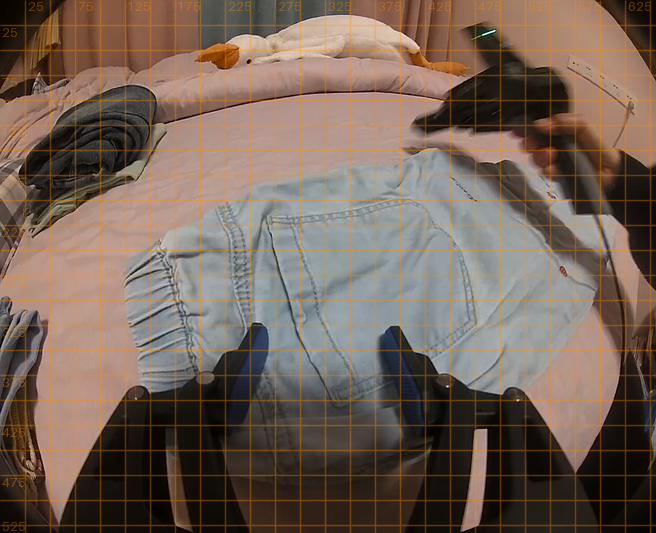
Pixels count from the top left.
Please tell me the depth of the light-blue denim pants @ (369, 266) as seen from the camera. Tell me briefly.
Approximately 13.1 centimeters.
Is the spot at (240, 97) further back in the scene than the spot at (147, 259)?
yes
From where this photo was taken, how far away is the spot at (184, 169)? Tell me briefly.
22.2 centimeters from the camera.
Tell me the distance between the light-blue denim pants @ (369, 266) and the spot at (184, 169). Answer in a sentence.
That's roughly 22.4 centimeters.
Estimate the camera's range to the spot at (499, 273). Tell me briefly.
Roughly 13.5 centimeters from the viewpoint.
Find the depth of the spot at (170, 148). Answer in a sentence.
It's about 26.0 centimeters away.
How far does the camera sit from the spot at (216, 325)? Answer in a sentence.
It's 11.3 centimeters away.
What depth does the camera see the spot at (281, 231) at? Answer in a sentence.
The depth is 13.6 centimeters.
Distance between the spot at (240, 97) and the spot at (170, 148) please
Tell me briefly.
Somewhere around 18.9 centimeters.
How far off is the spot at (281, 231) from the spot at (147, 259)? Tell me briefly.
Around 8.5 centimeters.
